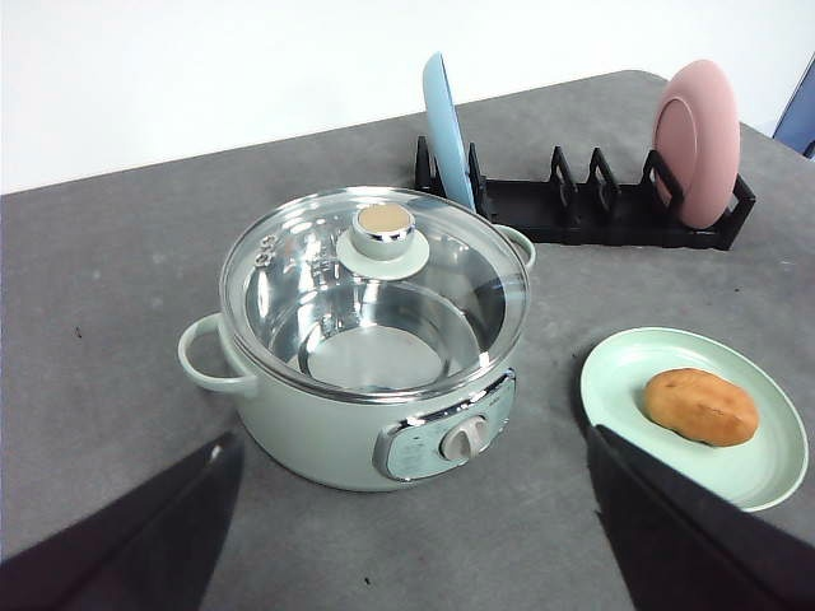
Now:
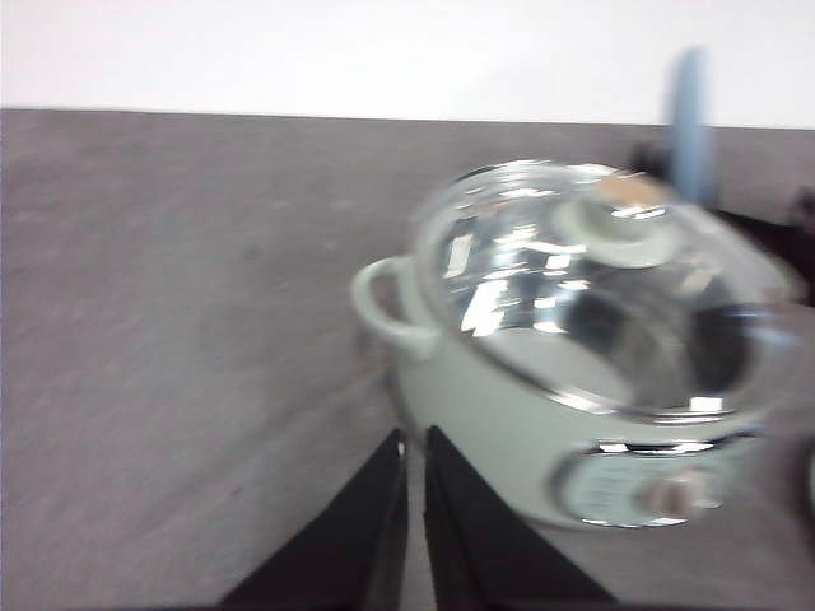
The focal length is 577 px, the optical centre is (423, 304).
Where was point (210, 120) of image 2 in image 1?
[0, 203]
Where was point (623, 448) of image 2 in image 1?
[420, 420]
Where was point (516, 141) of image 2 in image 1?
[313, 154]
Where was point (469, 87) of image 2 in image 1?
[255, 112]
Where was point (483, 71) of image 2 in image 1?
[263, 96]
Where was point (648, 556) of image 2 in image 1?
[473, 486]
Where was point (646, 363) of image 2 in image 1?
[446, 335]
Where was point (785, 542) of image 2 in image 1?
[570, 442]
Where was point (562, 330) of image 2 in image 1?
[374, 323]
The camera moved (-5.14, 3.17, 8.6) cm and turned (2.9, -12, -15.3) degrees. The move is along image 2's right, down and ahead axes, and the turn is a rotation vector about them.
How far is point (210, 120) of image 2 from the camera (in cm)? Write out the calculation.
Same point in image 1: (0, 203)
Lens distortion: small
With the camera's turn undone = (0, 203) rotated by (-2.9, 12, 15.3) degrees = (197, 162)
Shift in y = 162 - 120 = 42 px
Pixels from centre = 162 - 304 = -142 px
Depth = (focal length * move down - pixels from centre * move ahead) / shift = (577 * 3.17 - (-142) * 8.6) / 42 = (1829.09 - (-1221.2)) / 42 = 3050.29 / 42 = 72.6 cm
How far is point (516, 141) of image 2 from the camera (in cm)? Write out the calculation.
Same point in image 1: (313, 154)
Lens distortion: small
With the camera's turn undone = (313, 154) rotated by (-2.9, 12, 15.3) degrees = (473, 179)
Shift in x = 473 - 516 = -43 px
Pixels from centre = 473 - 423 = 50 px
Depth = (focal length * move right - pixels from centre * move ahead) / shift = (577 * (-5.14) - 50 * 8.6) / (-43) = (-2965.78 - 430) / (-43) = -3395.78 / (-43) = 79.0 cm
